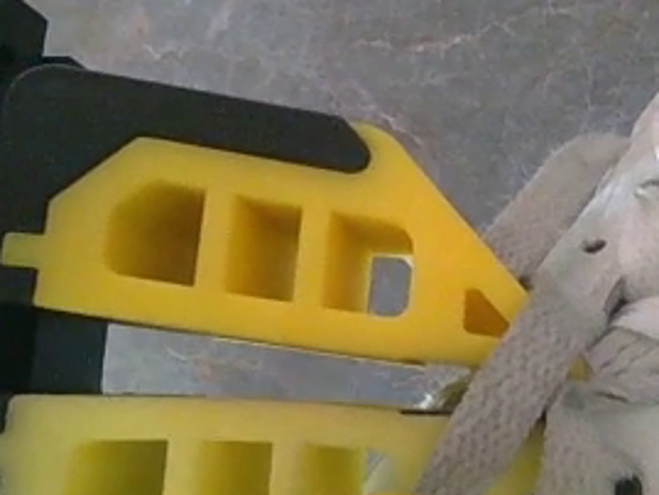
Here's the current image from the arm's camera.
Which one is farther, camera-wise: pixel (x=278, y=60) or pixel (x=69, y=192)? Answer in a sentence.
Between pixel (x=278, y=60) and pixel (x=69, y=192), the greater distance from the camera belongs to pixel (x=278, y=60).
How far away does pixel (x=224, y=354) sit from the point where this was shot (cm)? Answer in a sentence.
The distance between the lens and pixel (x=224, y=354) is 36.3 cm.
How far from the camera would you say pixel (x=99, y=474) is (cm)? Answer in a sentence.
From the viewpoint of this photo, pixel (x=99, y=474) is 10.7 cm away.
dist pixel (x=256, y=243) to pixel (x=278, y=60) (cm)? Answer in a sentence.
The distance separating pixel (x=256, y=243) and pixel (x=278, y=60) is roughly 26.3 cm.
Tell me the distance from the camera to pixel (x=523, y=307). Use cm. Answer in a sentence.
Pixel (x=523, y=307) is at a depth of 11.4 cm.
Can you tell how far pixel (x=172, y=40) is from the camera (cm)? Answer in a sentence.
As far as I can tell, pixel (x=172, y=40) is 43.3 cm from the camera.
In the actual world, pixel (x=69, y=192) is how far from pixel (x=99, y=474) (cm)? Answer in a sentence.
Between pixel (x=69, y=192) and pixel (x=99, y=474), the distance is 3.1 cm.
